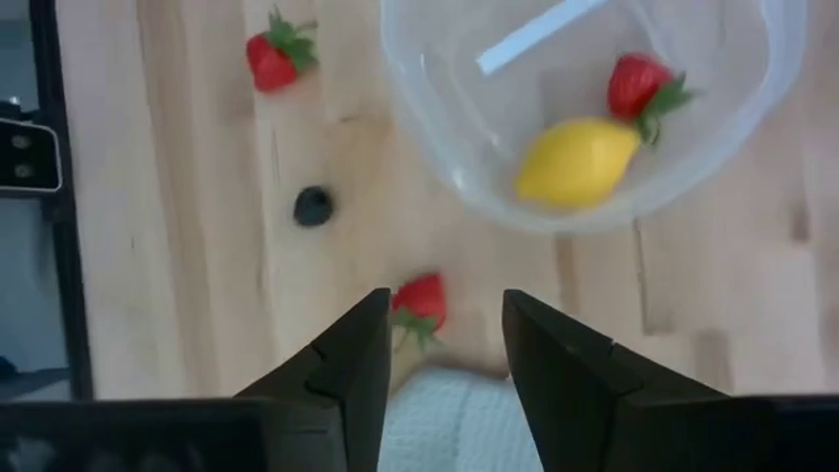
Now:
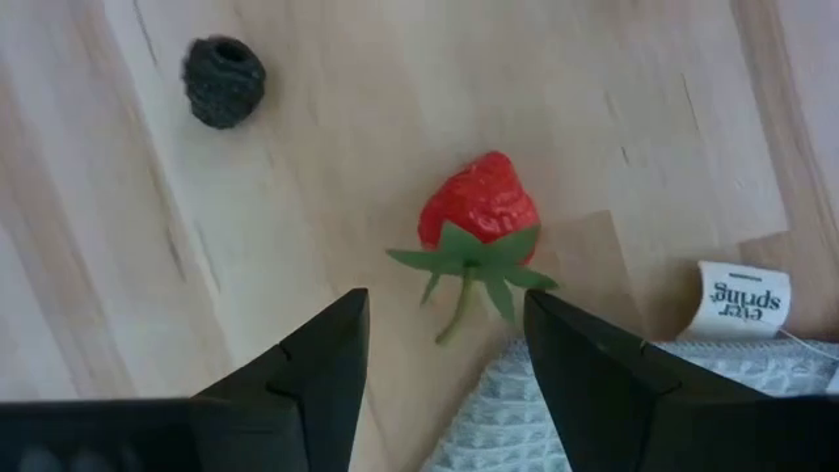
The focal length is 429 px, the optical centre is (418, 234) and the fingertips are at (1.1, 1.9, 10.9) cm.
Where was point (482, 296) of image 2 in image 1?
[414, 340]
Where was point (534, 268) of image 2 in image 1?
[441, 332]
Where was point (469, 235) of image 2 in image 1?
[411, 312]
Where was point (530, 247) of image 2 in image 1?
[439, 322]
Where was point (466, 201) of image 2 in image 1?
[413, 296]
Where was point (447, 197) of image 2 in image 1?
[405, 293]
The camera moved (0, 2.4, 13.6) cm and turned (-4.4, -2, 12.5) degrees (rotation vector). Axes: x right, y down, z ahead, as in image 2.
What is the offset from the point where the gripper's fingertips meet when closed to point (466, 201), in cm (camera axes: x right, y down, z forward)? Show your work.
In image 1: (413, 296)
Lens distortion: small
Without the rotation = (413, 296) rotated by (4.4, 2, -12.5) degrees = (438, 261)
Parallax in y = 261 - 201 = 60 px
Pixels from centre = 261 - 234 = 27 px
Depth = (focal length * move down - pixels from centre * move ahead) / parallax = (429 * 2.4 - 27 * 13.6) / 60 = (1029.6 - 367.2) / 60 = 662.4 / 60 = 11.0 cm
Right of the camera = (x - centre x) * depth / focal length = (466 - 418) * 11.0 / 429 = 1.2 cm
Down from the camera = (y - centre y) * depth / focal length = (201 - 234) * 11.0 / 429 = -0.8 cm
Offset = (right, down, depth) - fingertips = (1.2, -0.8, 11.0) - (1.1, 1.9, 10.9) = (0.1, -2.7, 0.1) cm
Between the fingers? no
